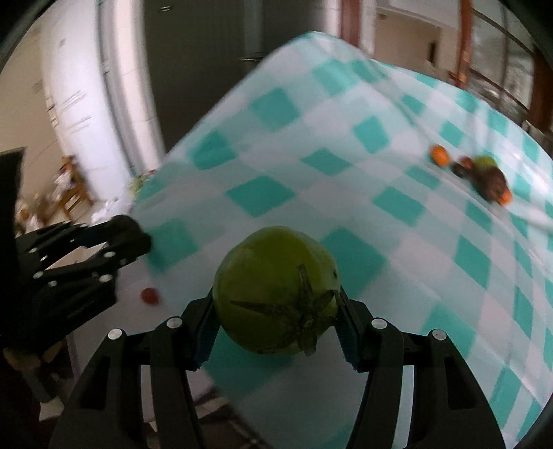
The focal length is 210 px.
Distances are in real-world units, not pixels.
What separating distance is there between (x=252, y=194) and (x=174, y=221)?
0.088 m

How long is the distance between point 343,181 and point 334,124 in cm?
11.4

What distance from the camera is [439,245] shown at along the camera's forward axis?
6.89 inches

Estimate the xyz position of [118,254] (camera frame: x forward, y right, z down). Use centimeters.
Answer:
(12.9, -12.1, 1.9)

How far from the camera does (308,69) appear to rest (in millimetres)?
258

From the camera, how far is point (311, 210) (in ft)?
0.689

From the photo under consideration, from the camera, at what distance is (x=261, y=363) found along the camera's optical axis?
11.5cm

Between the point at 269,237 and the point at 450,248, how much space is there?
0.205 metres

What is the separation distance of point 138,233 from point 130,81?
116.0cm

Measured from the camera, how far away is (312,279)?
82 millimetres

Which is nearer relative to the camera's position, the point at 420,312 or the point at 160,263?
the point at 420,312

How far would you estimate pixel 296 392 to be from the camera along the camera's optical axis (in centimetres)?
10.1

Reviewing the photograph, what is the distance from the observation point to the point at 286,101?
0.273 meters

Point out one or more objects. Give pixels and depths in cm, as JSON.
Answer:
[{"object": "green tomato", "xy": [277, 288], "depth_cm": 8.0}]

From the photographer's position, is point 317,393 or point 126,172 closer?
point 317,393

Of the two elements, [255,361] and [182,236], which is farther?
[182,236]

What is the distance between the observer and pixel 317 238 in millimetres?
184

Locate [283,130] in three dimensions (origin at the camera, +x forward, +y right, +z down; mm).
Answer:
(287, 9, -146)
